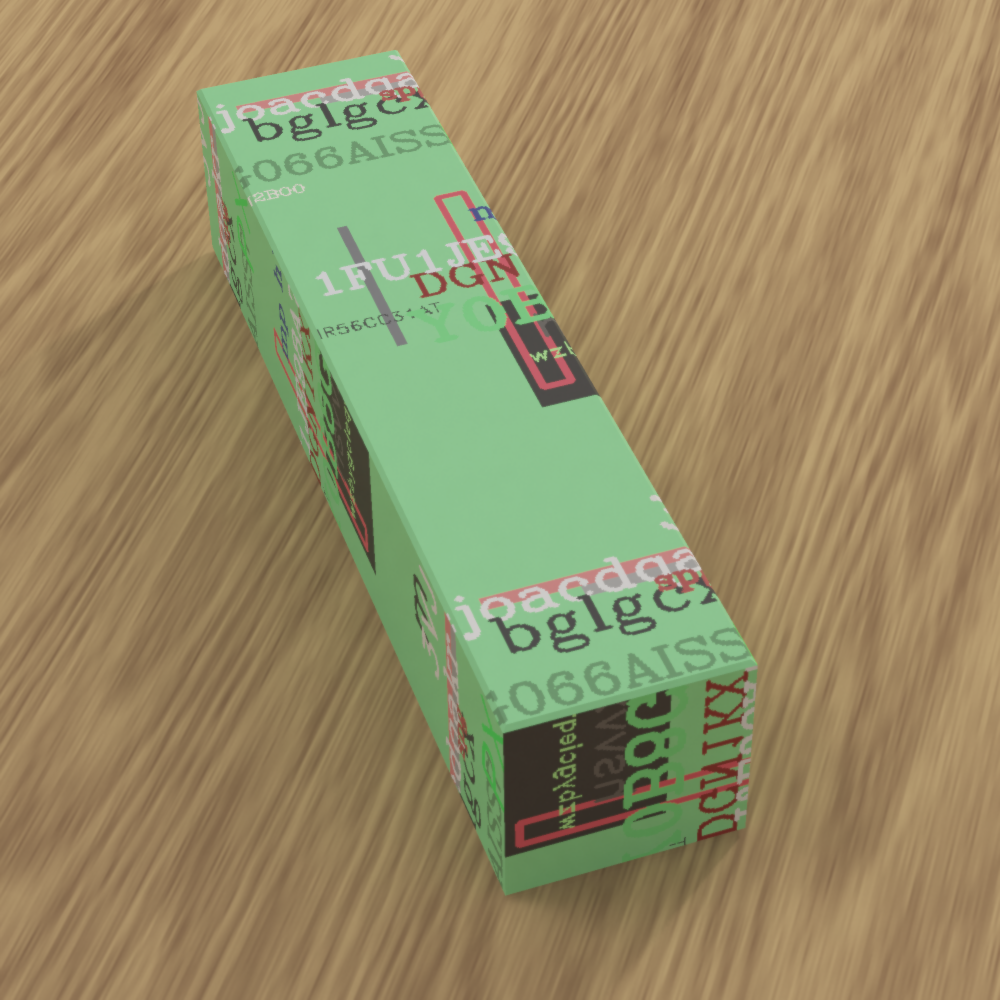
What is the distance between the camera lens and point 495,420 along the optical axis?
1.492 ft

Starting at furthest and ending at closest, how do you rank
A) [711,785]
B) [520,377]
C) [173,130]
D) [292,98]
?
[173,130], [292,98], [520,377], [711,785]

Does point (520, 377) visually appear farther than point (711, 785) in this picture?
Yes

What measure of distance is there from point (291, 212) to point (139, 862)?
129 millimetres

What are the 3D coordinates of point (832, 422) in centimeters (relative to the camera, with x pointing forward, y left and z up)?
(51.3, -6.3, 1.5)

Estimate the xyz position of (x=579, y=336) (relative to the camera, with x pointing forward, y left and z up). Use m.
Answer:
(0.533, -0.016, 0.032)

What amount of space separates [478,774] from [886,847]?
67 millimetres

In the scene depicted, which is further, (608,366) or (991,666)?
(608,366)

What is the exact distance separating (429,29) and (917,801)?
0.246 meters

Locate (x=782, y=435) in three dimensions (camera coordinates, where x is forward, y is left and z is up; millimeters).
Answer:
(511, -53, 12)

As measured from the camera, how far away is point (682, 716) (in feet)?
1.362

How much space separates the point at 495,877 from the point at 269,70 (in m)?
0.236

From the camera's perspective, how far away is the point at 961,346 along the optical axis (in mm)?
530

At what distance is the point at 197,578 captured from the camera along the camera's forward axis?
484 millimetres

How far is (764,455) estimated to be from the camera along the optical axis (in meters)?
0.507

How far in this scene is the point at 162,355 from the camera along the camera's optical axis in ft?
1.740

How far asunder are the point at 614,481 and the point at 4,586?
0.379 feet

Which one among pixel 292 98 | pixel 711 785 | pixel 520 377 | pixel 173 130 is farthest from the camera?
pixel 173 130

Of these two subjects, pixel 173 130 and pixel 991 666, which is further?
pixel 173 130

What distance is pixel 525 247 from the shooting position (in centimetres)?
55.5

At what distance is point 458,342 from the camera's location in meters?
0.470

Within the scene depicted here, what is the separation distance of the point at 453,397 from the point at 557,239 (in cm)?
10.6

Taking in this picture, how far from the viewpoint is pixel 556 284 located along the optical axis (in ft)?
1.790
